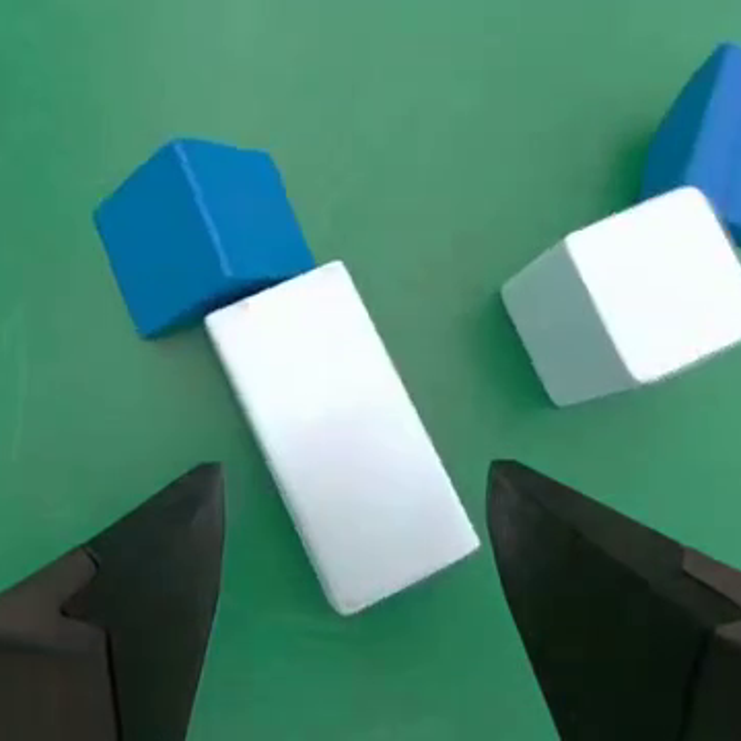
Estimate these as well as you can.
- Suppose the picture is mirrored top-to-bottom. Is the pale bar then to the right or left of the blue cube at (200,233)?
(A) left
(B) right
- B
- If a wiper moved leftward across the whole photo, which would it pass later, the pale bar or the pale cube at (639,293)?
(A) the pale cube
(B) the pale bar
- B
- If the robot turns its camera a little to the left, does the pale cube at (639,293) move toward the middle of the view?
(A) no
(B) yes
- A
